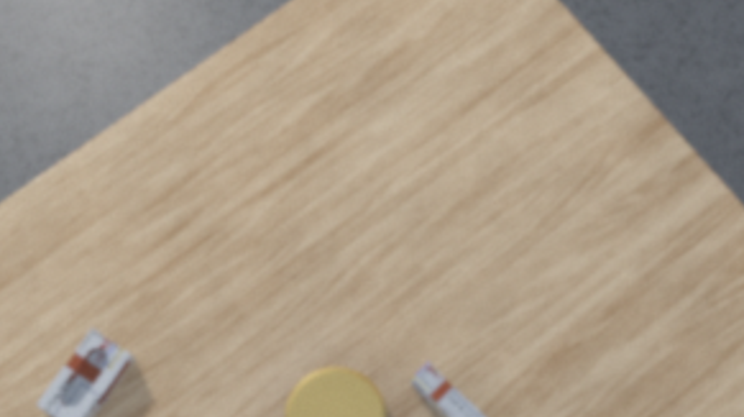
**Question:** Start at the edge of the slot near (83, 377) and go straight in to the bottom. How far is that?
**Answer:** Roughly 1.2cm.

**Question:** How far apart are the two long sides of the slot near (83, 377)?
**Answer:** Roughly 2.1cm.

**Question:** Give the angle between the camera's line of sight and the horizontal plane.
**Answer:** Roughly 73 degrees.

